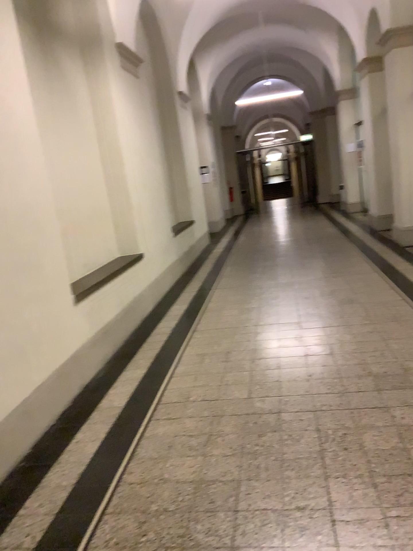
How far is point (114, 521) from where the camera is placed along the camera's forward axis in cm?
203

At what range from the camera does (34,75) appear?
3.23 meters

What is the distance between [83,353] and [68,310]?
38 cm

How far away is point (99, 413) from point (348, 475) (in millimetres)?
1657

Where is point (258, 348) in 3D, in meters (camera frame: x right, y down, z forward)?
(0.43, 0.65, 3.76)

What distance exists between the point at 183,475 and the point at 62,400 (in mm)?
1212

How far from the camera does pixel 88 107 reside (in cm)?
471

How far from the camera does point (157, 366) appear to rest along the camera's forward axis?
3703 mm

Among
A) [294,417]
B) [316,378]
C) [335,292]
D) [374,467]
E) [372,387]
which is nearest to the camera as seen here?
[374,467]

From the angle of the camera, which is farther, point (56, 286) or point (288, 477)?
point (56, 286)

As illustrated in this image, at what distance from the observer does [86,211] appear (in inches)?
173

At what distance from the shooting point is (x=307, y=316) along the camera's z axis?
435 centimetres

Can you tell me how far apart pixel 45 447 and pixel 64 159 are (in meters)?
2.44

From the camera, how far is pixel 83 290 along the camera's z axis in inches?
144

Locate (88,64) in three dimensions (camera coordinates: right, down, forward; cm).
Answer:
(-125, -218, 487)

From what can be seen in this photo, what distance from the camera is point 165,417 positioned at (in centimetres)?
286

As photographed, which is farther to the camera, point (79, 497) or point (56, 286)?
point (56, 286)

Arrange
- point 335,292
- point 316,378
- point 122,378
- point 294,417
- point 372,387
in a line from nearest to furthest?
point 294,417, point 372,387, point 316,378, point 122,378, point 335,292

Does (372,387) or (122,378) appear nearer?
(372,387)

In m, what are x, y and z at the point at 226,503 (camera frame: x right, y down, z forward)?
(0.09, 1.04, 2.04)

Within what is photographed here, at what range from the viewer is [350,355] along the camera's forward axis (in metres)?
3.37

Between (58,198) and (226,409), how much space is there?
2.13 metres

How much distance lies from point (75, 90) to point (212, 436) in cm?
349
